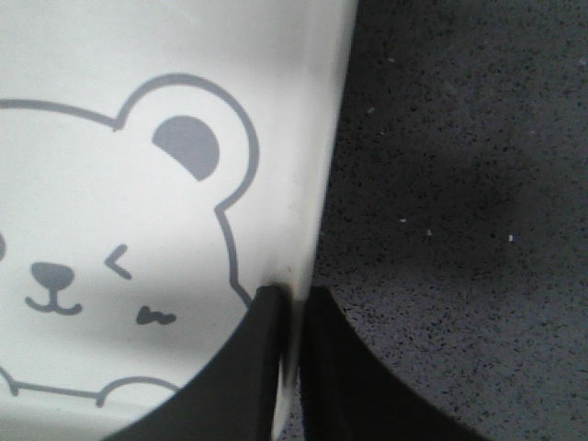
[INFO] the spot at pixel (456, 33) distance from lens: 202 mm.
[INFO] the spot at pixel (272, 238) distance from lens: 136 mm.
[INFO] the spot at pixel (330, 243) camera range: 213 mm.
